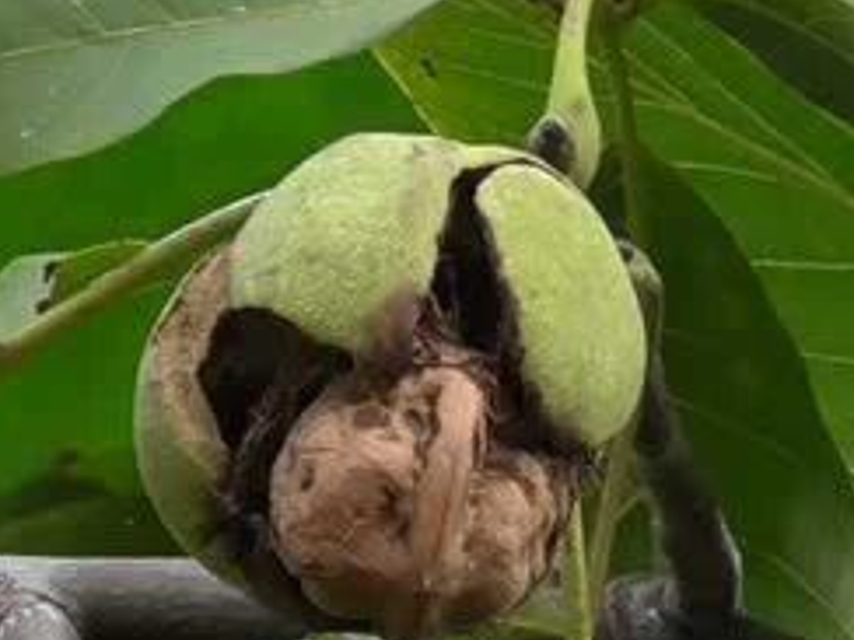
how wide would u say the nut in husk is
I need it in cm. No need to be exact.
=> 4
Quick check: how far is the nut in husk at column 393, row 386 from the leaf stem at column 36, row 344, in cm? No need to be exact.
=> 6
